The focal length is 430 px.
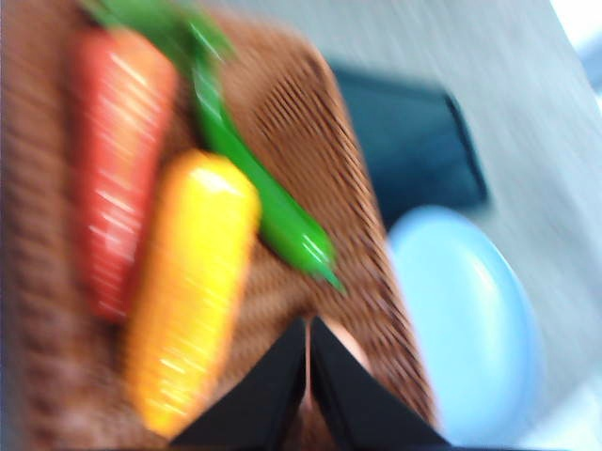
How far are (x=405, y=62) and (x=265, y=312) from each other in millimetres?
354

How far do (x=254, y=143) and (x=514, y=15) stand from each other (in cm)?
69.5

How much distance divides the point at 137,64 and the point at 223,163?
0.06m

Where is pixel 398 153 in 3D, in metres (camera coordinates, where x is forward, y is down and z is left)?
(0.417, -0.070, -0.083)

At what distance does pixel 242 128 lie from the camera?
31.3 centimetres

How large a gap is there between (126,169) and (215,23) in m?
0.11

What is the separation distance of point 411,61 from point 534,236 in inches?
10.28

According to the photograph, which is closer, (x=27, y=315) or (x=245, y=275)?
(x=27, y=315)

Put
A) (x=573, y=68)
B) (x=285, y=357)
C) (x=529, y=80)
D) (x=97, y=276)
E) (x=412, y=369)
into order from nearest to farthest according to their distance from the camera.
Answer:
(x=285, y=357) < (x=97, y=276) < (x=412, y=369) < (x=529, y=80) < (x=573, y=68)

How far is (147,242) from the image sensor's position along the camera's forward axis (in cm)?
22.5

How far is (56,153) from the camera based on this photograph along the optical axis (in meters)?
0.20

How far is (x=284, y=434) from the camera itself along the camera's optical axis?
0.08 metres

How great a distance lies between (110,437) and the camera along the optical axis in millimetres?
201

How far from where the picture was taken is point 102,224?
0.20m

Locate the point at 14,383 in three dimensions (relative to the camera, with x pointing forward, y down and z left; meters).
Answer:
(0.184, 0.069, 0.128)

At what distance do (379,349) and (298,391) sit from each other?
7.06 inches

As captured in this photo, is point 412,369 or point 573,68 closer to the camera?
point 412,369

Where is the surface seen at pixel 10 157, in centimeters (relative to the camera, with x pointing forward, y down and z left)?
(17.1, -2.7, 12.0)

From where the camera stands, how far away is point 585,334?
52.5 centimetres

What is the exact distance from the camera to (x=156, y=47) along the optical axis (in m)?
0.23

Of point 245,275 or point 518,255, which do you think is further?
point 518,255

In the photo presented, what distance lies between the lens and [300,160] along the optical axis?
0.30 metres

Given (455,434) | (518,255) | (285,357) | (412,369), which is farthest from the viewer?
(518,255)
